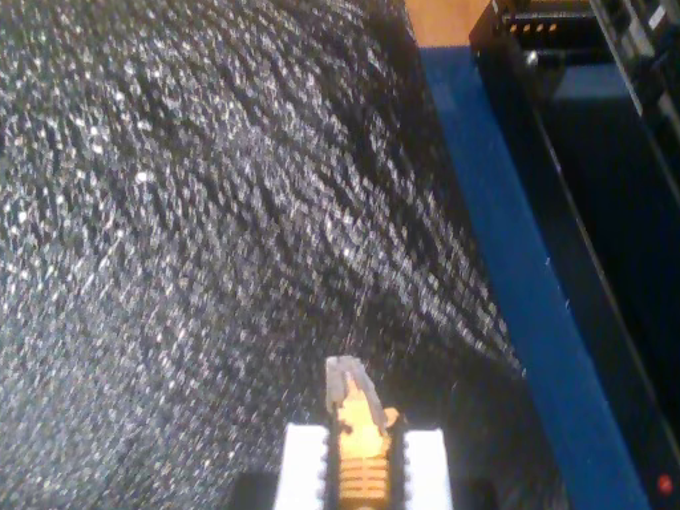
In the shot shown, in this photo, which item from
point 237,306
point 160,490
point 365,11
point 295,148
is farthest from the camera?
point 365,11

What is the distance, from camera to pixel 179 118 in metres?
0.479

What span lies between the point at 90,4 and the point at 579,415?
0.401 m

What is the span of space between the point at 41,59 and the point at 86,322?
15.5 centimetres

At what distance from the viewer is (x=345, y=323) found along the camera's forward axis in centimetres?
46.5

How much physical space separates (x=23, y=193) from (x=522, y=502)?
0.320 m

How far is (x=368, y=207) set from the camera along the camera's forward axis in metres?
0.498

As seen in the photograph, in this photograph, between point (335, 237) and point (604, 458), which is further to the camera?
point (604, 458)

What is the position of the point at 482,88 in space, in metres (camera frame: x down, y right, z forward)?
(-0.130, 0.111, 0.629)

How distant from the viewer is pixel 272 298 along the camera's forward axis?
0.457m

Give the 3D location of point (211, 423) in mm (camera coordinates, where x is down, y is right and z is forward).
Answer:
(87, -66, 420)

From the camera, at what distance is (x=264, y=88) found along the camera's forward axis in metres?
0.504

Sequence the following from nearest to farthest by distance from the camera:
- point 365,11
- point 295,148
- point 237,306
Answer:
point 237,306
point 295,148
point 365,11

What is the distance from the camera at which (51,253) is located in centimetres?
42.7

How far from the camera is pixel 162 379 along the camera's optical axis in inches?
16.56

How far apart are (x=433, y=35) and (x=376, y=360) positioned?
33.5 centimetres

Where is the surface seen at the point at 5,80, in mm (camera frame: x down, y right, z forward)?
(-95, -181, 452)

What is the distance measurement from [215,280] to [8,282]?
4.06 inches

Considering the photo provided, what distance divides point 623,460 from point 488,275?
15.6 centimetres

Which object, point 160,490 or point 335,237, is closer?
point 160,490

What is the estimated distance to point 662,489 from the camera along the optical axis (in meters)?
0.516

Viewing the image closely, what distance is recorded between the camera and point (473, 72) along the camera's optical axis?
0.632 m
